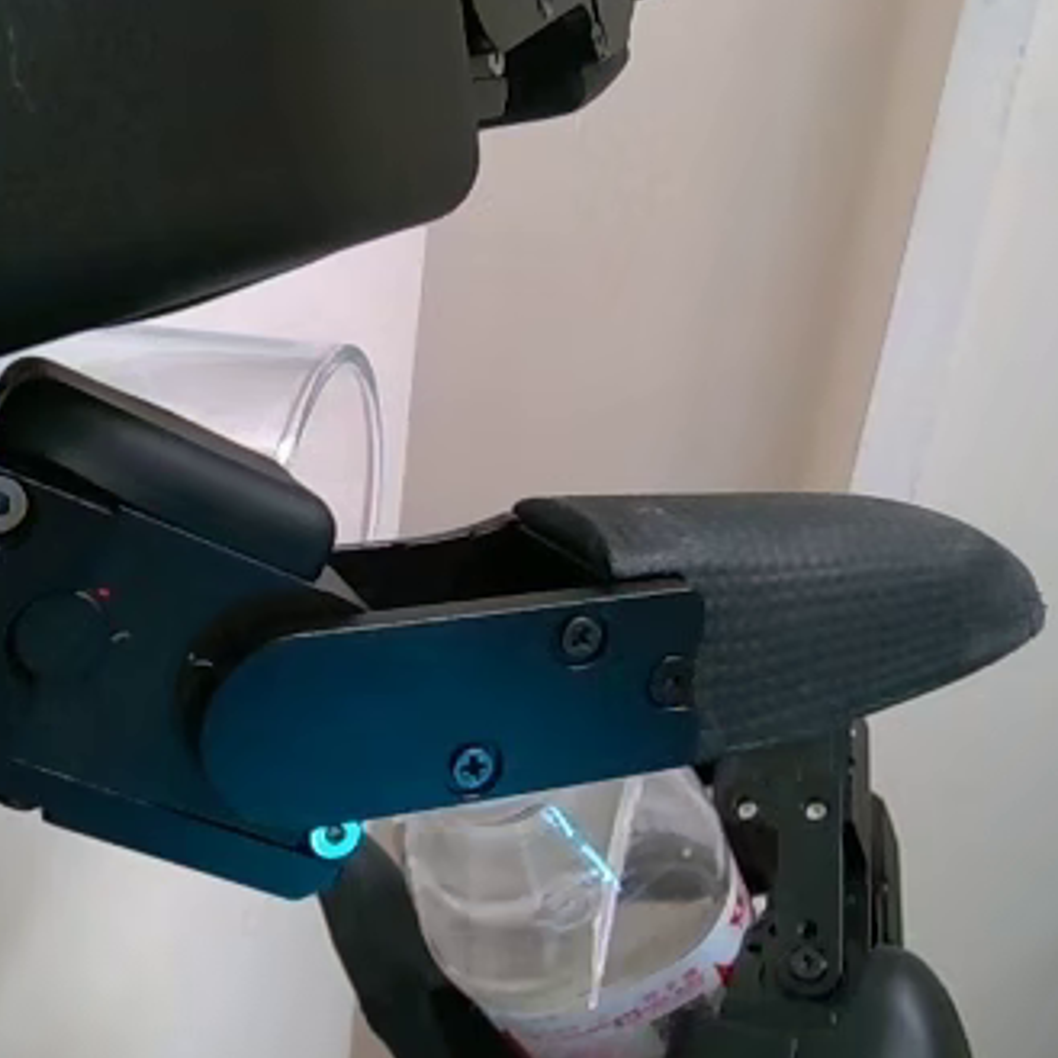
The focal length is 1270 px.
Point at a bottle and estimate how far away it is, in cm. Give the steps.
Position in the image: (583, 908)
Edges: (491, 1018), (716, 816)
Size in the image = sqrt((716 - 491)^2 + (1018 - 816)^2) = 302 px
True size: about 5.2 cm
Depth = focal length * true size / size in the image = 1270 * 5.2 / 302 = 21.9 cm
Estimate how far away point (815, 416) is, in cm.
60.7
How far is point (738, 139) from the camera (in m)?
0.573
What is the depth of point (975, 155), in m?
0.497
